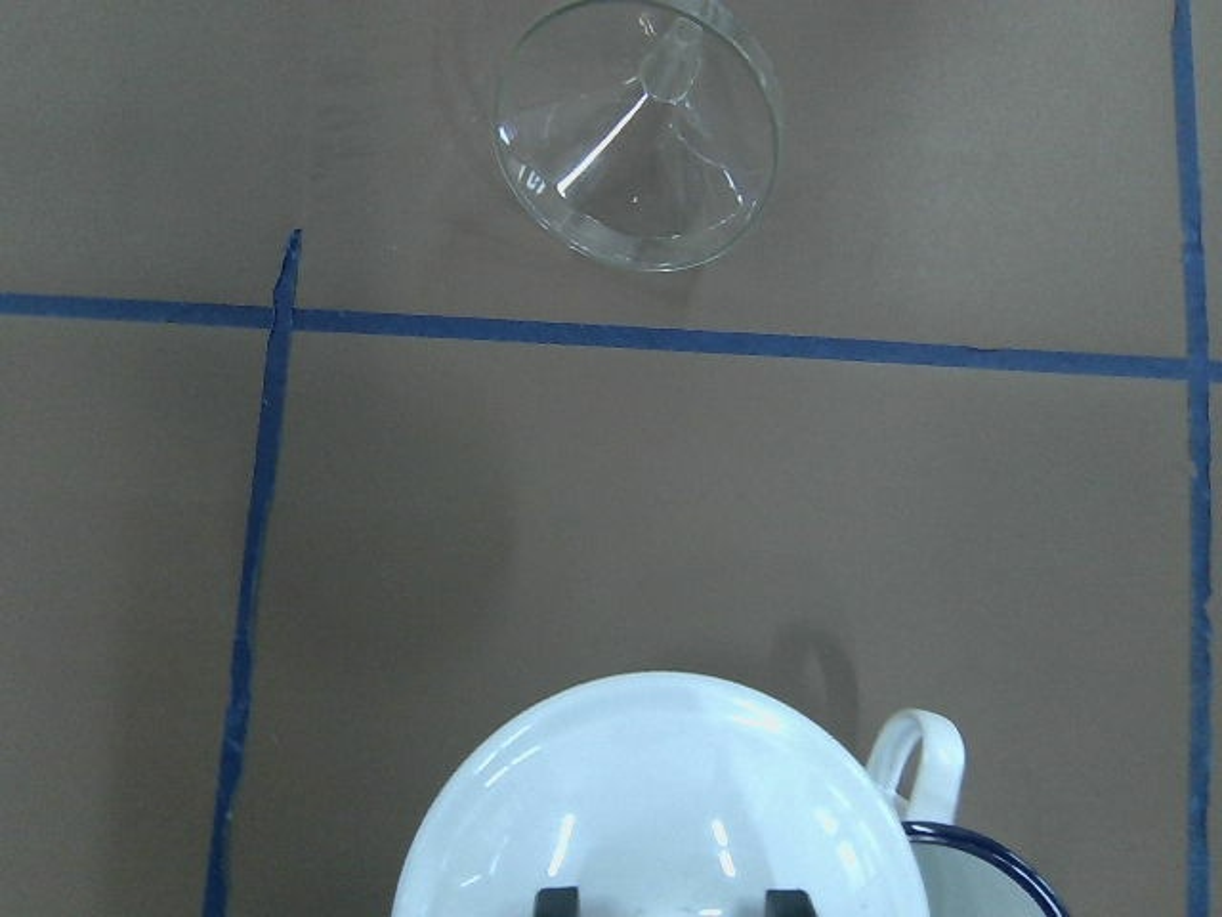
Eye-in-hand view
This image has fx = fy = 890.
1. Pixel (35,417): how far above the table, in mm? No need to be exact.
0 mm
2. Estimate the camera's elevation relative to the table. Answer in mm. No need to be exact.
377 mm
